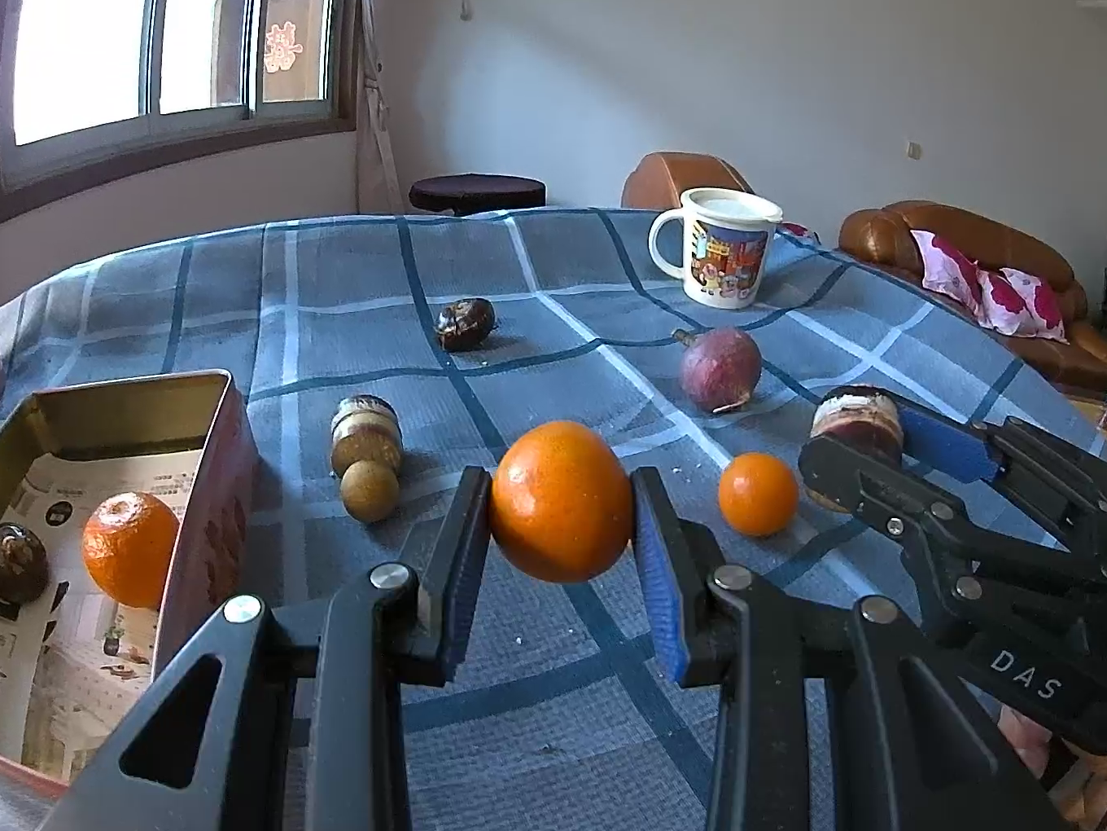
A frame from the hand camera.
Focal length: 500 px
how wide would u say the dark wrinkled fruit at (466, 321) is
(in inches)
1.6 inches

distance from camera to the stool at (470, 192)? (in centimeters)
203.6 centimeters

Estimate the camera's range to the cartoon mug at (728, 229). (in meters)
0.409 meters

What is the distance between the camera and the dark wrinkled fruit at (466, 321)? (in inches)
13.2 inches

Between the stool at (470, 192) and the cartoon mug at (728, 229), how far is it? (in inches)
70.8 inches

